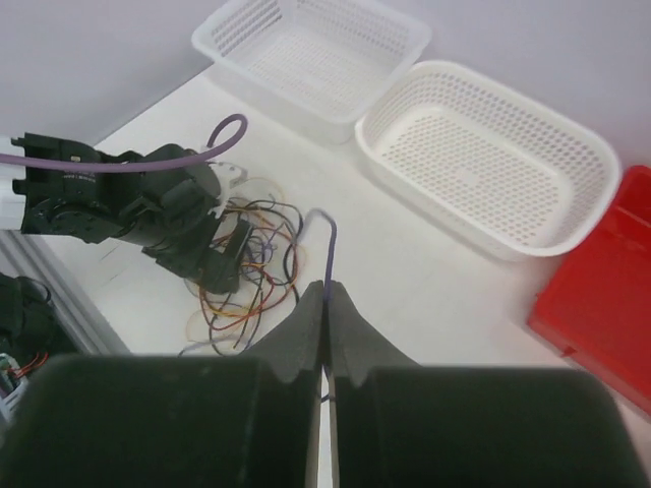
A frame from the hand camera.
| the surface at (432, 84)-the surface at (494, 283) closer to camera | surface at (494, 283) |
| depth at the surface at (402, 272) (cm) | 59.7 |
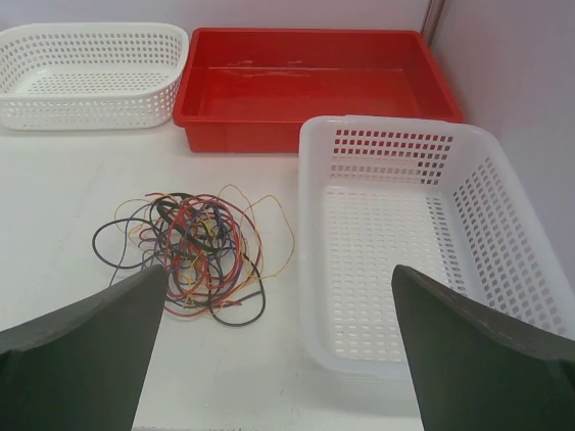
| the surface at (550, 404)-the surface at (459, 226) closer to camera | surface at (550, 404) |
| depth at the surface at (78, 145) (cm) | 66.7 |
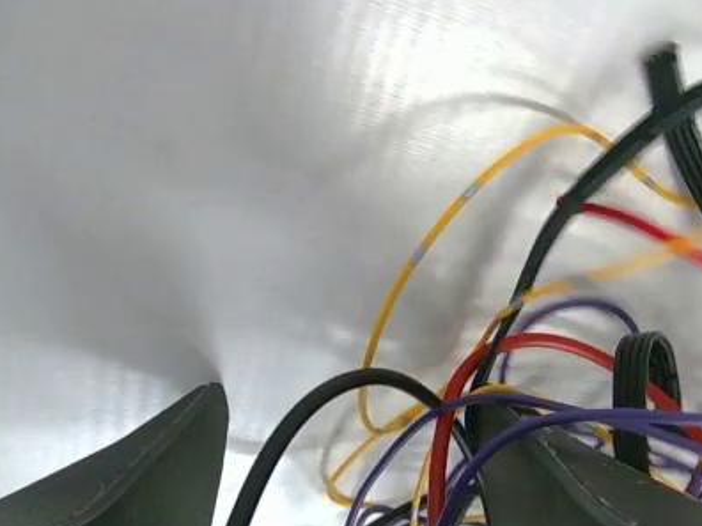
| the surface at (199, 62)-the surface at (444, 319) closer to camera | surface at (199, 62) |
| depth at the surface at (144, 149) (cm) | 12.2 |
